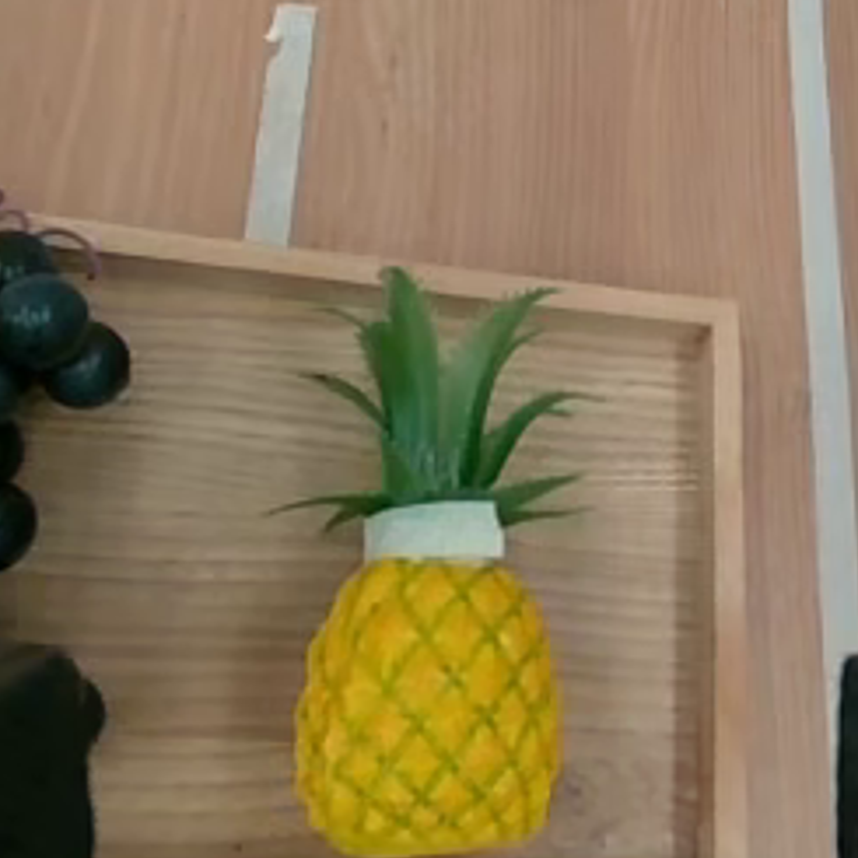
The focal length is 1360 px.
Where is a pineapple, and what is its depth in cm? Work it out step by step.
Pixel: (432, 691)
Edge pixels: (413, 854), (437, 347)
Apparent size = √((437 − 413)² + (854 − 347)²) = 508 px
Actual size ≈ 11.0 cm
Distance from the camera = focal length × actual size / apparent size = 1360 × 11.0 / 508 = 29.4 cm
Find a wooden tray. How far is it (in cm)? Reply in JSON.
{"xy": [190, 593], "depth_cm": 33.1}
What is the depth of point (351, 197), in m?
0.390
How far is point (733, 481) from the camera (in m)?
0.358
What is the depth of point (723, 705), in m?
0.335
